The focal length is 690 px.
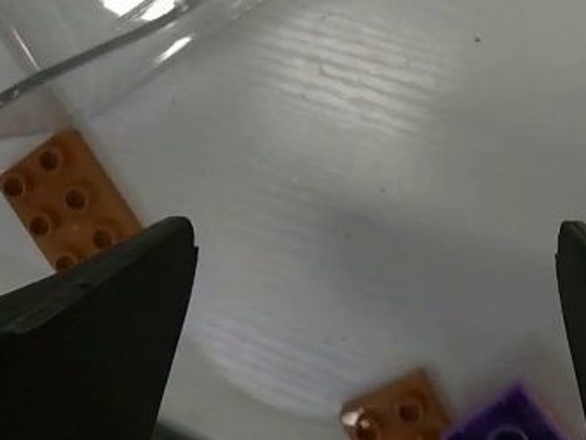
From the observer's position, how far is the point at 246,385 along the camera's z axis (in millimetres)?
252

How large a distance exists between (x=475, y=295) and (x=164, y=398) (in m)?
0.116

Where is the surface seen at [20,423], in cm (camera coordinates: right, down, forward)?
(-3.3, 2.4, 9.1)

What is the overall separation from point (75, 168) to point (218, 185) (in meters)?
0.050

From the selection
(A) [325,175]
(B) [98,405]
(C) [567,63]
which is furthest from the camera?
(A) [325,175]

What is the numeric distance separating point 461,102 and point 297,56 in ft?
0.189

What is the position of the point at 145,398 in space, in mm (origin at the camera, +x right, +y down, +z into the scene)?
(-26, 32, 131)

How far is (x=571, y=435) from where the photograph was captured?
22.8 centimetres

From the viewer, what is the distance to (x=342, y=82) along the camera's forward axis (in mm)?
229

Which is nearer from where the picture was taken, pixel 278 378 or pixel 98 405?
pixel 98 405

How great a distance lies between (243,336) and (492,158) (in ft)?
0.349

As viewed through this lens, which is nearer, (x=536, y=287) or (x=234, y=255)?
(x=536, y=287)

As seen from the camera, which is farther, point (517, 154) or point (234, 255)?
point (234, 255)

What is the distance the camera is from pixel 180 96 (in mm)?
242

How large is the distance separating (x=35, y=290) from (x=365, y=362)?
15.2cm

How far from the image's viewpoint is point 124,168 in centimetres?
25.1

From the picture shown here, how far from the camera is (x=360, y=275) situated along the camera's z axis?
0.237m

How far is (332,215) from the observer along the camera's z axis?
9.30 inches

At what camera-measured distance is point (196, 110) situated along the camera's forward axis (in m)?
0.242

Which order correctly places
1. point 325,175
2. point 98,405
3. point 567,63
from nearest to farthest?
1. point 98,405
2. point 567,63
3. point 325,175

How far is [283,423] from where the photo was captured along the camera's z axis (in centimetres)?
25.2

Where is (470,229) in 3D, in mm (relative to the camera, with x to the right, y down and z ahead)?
(59, 3, 226)

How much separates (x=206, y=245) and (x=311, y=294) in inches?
1.59
